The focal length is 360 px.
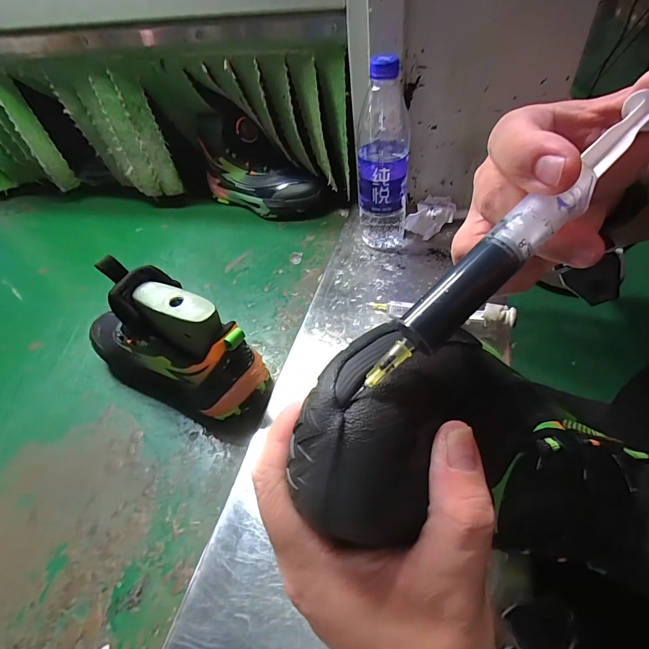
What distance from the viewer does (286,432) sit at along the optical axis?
14.5 centimetres

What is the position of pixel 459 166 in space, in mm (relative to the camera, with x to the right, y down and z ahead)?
(202, -237, 508)

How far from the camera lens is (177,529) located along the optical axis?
333 millimetres

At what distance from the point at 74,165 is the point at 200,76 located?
49.2 centimetres

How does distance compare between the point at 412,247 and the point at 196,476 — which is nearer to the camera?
the point at 196,476

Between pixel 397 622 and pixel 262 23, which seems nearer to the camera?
pixel 397 622

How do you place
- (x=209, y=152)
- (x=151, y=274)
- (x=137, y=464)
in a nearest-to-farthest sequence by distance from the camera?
(x=151, y=274) → (x=137, y=464) → (x=209, y=152)

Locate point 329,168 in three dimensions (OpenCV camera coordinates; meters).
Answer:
(0.011, -0.256, 0.572)

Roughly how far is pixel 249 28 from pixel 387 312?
1.342 feet

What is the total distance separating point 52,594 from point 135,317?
0.750ft

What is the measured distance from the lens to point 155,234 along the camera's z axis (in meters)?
0.67

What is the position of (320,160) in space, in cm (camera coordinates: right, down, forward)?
(-0.4, -27.3, 58.0)

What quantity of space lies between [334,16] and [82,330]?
0.52 meters

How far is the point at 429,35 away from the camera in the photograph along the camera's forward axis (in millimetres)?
391

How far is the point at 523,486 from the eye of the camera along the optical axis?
144 mm

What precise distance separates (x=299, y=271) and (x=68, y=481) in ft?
1.19

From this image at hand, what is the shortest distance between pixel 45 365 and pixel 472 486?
542mm

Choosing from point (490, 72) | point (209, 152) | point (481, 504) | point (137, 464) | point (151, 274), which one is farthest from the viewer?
point (209, 152)

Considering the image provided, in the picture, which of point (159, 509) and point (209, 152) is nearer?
point (159, 509)

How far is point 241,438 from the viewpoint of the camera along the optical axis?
0.38 meters

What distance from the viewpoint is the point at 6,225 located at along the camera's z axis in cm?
77.6

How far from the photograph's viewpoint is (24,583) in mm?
323

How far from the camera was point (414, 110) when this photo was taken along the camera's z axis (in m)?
0.47
